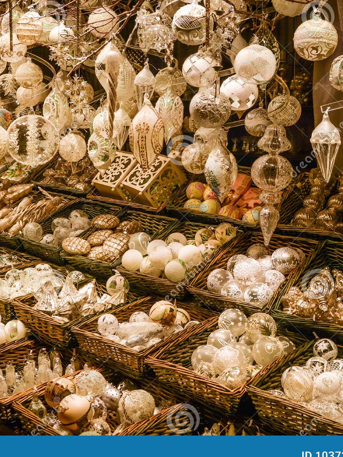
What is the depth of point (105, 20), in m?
2.082
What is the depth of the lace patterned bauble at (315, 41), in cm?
146.9
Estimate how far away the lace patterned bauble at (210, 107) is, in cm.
166.2
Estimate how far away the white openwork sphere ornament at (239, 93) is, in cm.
169.9
